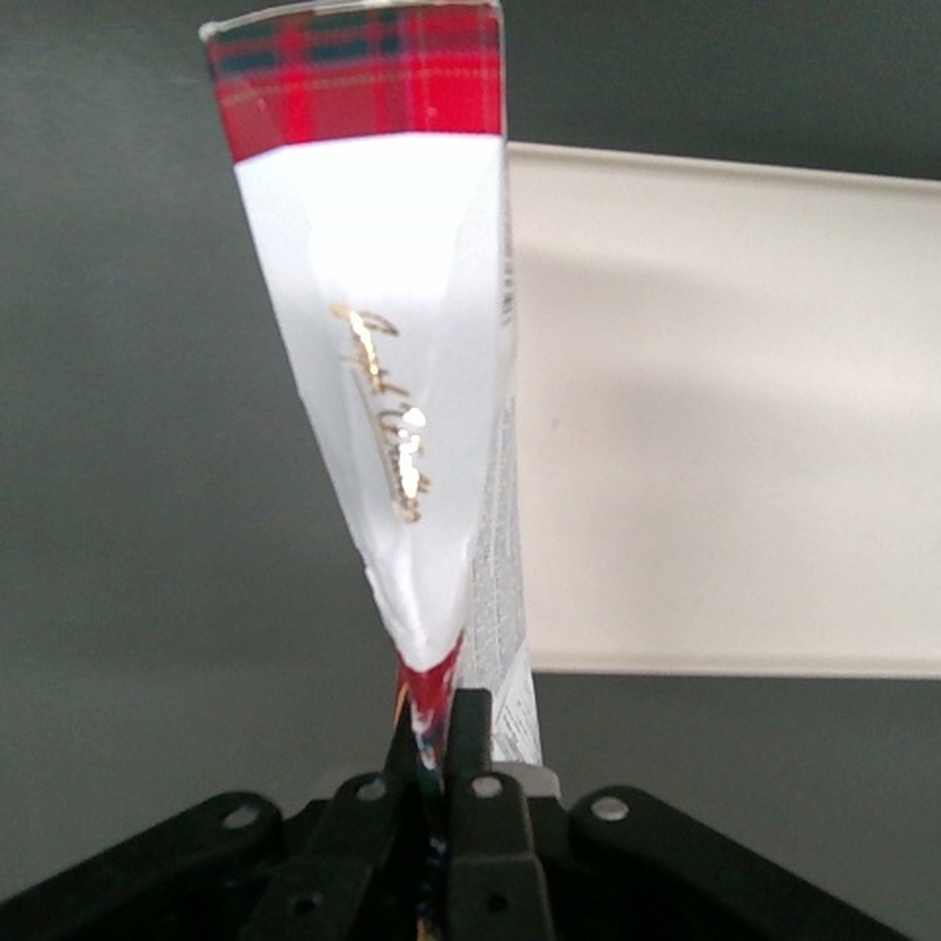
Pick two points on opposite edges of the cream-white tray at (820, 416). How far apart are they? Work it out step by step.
Real size ≈ 27.0 cm
Opposite edges: (810, 672), (817, 173)
Size in pixels = sqrt((817 - 810)^2 + (672 - 173)^2) = 499 px
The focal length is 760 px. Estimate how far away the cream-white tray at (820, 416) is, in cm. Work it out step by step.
Distance from the camera = focal length * real size / size in pixels = 760 * 27.0 / 499 = 41.1 cm
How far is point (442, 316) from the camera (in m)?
0.126
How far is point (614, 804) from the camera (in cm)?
10.8
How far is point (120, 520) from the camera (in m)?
0.385
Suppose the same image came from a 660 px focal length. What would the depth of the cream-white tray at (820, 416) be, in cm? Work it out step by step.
Distance from the camera = focal length * real size / size in pixels = 660 * 27.0 / 499 = 35.7 cm
